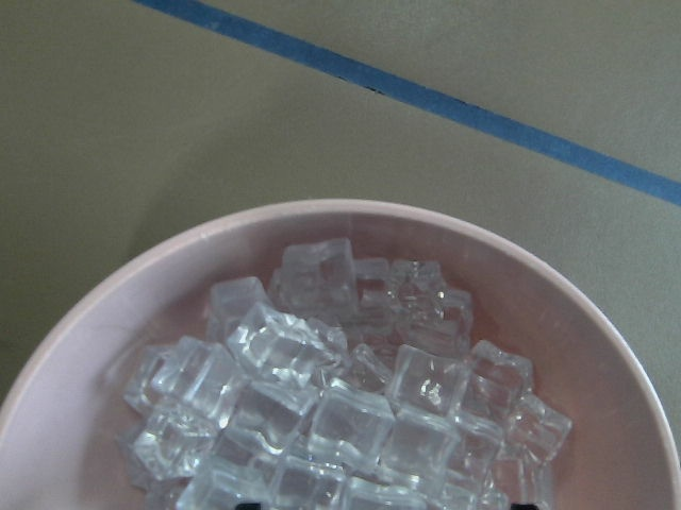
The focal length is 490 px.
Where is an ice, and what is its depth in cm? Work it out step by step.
Position in the image: (351, 420)
Edge pixels: (313, 419), (387, 436)
Size in pixels = sqrt((387 - 313)**2 + (436 - 419)**2) = 76 px
Actual size ~ 2.7 cm
Depth = focal length * actual size / size in pixels = 490 * 2.7 / 76 = 17.4 cm
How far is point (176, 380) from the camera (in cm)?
16.8
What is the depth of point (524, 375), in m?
0.189
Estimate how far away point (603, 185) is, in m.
0.234
